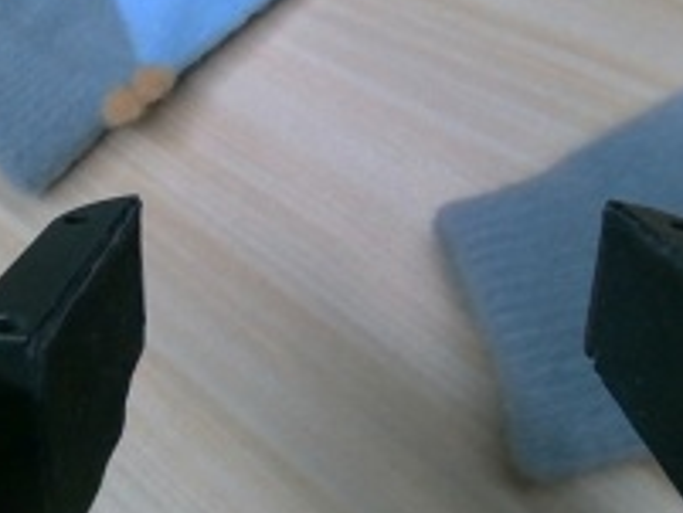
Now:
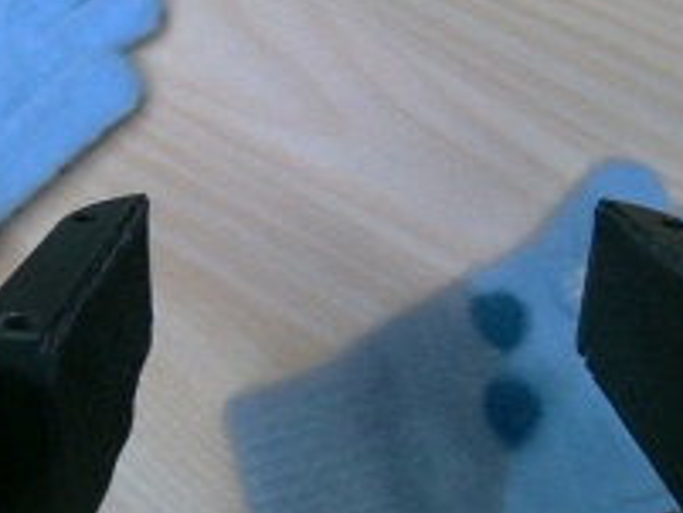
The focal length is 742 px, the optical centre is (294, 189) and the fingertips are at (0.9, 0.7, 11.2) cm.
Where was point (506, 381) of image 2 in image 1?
out of view
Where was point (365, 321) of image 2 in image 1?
[568, 145]
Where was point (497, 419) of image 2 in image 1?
out of view
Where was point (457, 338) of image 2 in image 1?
out of view
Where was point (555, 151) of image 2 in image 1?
out of view
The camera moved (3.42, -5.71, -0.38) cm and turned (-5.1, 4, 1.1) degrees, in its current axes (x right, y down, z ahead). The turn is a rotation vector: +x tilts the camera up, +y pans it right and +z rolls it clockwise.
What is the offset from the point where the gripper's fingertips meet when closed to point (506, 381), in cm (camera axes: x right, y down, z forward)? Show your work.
Match in image 1: out of view, so can't triangulate
Depth by eye ≈ 15.4 cm
Right of the camera = (x - centre x) × depth / focal length = (506 - 294) × 15.4 / 742 = 4.4 cm
Down from the camera = (y - centre y) × depth / focal length = (381 - 189) × 15.4 / 742 = 4.0 cm
From the fingertips = (right, down, depth) - fingertips = (4.4, 4.0, 15.4) - (0.9, 0.7, 11.2) = (3.5, 3.3, 4.2) cm
Between the fingers? no
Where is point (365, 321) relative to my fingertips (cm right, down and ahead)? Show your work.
Match in image 1: (568, 145)
Lens distortion: small
With the camera's turn undone = (568, 145) rotated by (5.1, -4, -1.1) degrees = (511, 75)
Shift in y = 75 - 321 = -246 px
Pixels from centre = 75 - 189 = -114 px
Depth = (focal length × move down - pixels from centre × move ahead) / shift = (742 × (-5.71) - (-114) × (-0.38)) / (-246) = (-4236.82 - 43.32) / (-246) = -4280.14 / (-246) = 17.4 cm
Right of the camera = (x - centre x) × depth / focal length = (365 - 294) × 17.4 / 742 = 1.7 cm
Down from the camera = (y - centre y) × depth / focal length = (321 - 189) × 17.4 / 742 = 3.1 cm
From the fingertips = (right, down, depth) - fingertips = (1.7, 3.1, 17.4) - (0.9, 0.7, 11.2) = (0.8, 2.4, 6.2) cm
Between the fingers? no
